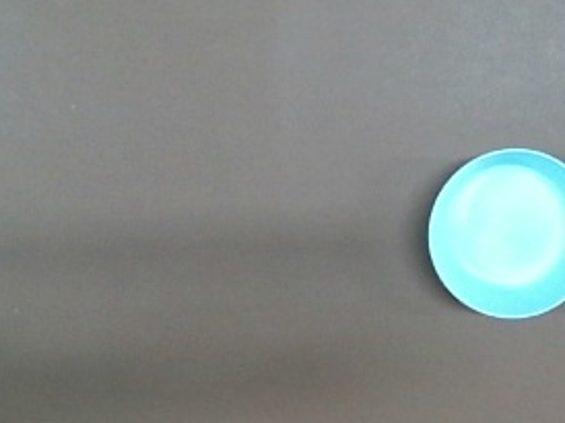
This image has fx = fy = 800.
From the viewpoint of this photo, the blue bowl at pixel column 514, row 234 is 0.578 m away.
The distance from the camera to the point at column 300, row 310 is 0.623 m.
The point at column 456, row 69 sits 0.585 m from the camera.
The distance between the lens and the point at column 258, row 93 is 0.612 m.
